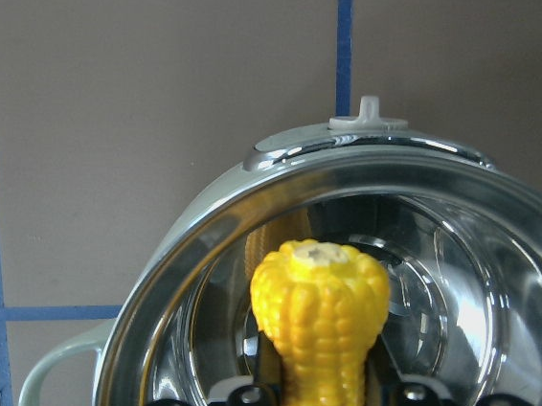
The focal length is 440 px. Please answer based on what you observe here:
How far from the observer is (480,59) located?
296 millimetres

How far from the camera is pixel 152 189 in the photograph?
0.305m

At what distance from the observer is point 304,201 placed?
17.7cm

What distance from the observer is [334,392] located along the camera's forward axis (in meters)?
0.139

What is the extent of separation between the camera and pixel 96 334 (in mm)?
201

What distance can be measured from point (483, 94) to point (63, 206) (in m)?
0.297

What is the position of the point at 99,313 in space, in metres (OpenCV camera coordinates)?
(-0.121, 0.078, 0.317)

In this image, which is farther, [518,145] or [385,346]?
[518,145]

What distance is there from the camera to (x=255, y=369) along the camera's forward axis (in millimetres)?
132

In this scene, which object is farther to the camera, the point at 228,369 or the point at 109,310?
the point at 109,310

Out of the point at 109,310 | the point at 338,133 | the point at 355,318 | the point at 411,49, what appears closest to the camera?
the point at 355,318

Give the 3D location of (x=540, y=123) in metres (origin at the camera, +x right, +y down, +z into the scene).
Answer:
(0.188, -0.056, 0.302)

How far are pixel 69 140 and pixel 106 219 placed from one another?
0.191 feet

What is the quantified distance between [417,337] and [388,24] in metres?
0.205

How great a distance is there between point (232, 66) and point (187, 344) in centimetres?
17.7

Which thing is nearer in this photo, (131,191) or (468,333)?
(468,333)

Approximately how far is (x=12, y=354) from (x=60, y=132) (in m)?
0.162

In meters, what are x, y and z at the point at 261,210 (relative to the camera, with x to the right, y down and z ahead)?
(-0.004, 0.003, 0.176)

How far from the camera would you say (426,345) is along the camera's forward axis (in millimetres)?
278

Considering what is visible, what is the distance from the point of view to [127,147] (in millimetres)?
301

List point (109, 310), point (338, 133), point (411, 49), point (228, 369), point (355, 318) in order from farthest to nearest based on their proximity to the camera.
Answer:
point (109, 310)
point (411, 49)
point (228, 369)
point (338, 133)
point (355, 318)

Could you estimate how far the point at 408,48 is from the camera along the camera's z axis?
0.294 meters

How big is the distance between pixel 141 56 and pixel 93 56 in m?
0.031
